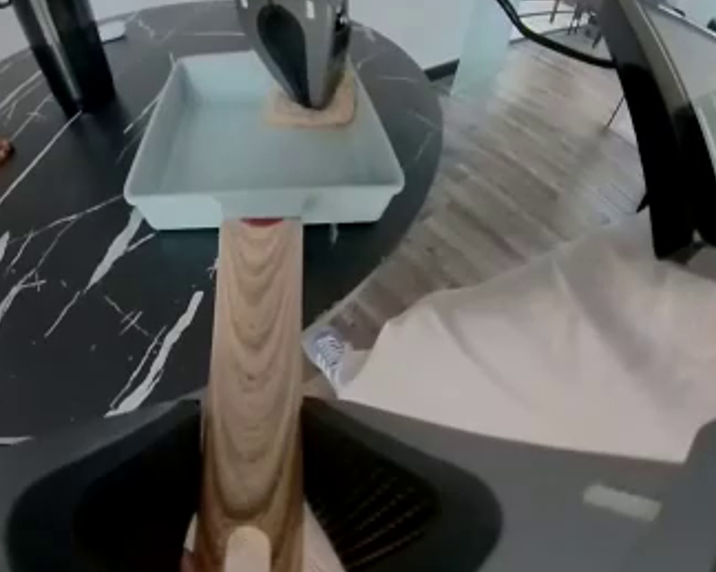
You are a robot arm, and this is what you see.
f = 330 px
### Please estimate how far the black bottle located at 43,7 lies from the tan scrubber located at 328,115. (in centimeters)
28.2 cm

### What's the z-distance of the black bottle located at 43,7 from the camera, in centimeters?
13.9 cm

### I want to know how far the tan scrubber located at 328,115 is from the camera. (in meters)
0.256 m

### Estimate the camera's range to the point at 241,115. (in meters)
0.255 m

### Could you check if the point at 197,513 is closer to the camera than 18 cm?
yes

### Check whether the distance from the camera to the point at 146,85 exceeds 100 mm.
yes

